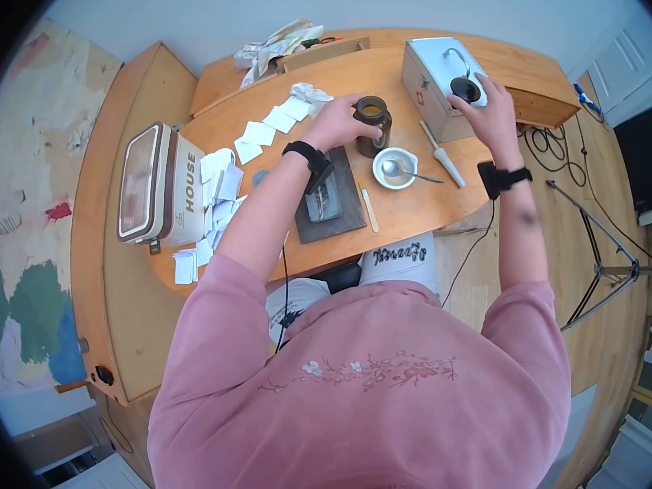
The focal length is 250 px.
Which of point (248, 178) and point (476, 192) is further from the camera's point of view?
point (248, 178)

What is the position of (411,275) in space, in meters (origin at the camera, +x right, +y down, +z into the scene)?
(0.213, 0.077, 0.599)

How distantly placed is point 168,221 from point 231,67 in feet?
2.869

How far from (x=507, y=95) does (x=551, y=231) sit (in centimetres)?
115.1

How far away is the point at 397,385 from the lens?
0.770ft

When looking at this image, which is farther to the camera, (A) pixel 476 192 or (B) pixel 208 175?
(B) pixel 208 175

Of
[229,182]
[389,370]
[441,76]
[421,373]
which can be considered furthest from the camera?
[229,182]

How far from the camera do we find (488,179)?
1.202ft

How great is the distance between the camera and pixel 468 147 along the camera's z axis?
0.520m

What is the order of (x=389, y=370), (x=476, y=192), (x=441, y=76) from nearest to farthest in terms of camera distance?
(x=389, y=370), (x=441, y=76), (x=476, y=192)

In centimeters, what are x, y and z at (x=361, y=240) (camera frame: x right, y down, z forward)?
(7.8, -0.8, 54.7)

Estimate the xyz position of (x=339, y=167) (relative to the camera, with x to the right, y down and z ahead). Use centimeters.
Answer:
(2.7, -17.1, 53.4)

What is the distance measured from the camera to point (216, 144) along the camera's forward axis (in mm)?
635

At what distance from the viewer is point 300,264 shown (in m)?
0.571

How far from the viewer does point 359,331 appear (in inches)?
15.50

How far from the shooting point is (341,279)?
0.761 metres

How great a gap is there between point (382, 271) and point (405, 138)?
1.127ft

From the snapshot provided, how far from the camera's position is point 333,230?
522 millimetres

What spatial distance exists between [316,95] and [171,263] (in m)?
0.621

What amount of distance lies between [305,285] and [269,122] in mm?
464

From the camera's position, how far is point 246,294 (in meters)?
0.304

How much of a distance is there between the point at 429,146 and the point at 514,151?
0.262 meters
